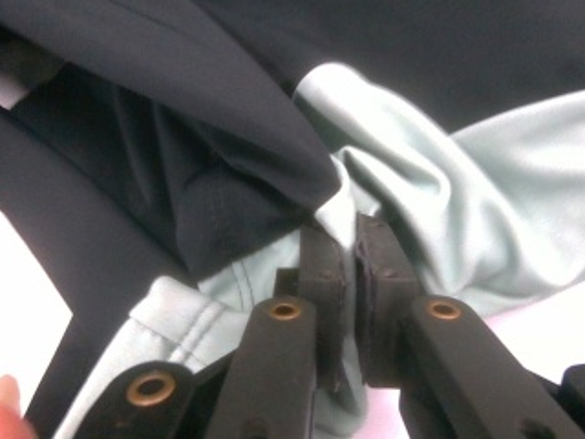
What's the depth to the point at column 304, row 324 (metres)? Reply in plain English.
The point at column 304, row 324 sits 0.066 m from the camera.
What's the depth to the point at column 457, row 344 (metres)? Reply in plain English.
The camera depth at the point at column 457, row 344 is 0.060 m.
Quick one: depth of the point at column 156, row 123 (metres)? Reply in plain English.
The point at column 156, row 123 sits 0.131 m from the camera.
What's the depth to the point at column 233, row 255 (metres)? Reply in plain English.
From the lens, the point at column 233, row 255 is about 0.113 m away.
What's the distance between the point at column 15, row 52 and the point at column 364, row 110 (metres)? Reply in plain English.
In the real scene, the point at column 15, row 52 and the point at column 364, row 110 are separated by 0.155 m, point to point.
How far away does the point at column 15, row 52 sit from the point where this was shot (metres)? Reply in plain English.
The point at column 15, row 52 lies at roughly 0.168 m from the camera.
Checking: how far is the point at column 364, row 110 from my camera right now (metres)? Reply in plain English.
The camera is separated from the point at column 364, row 110 by 0.101 m.
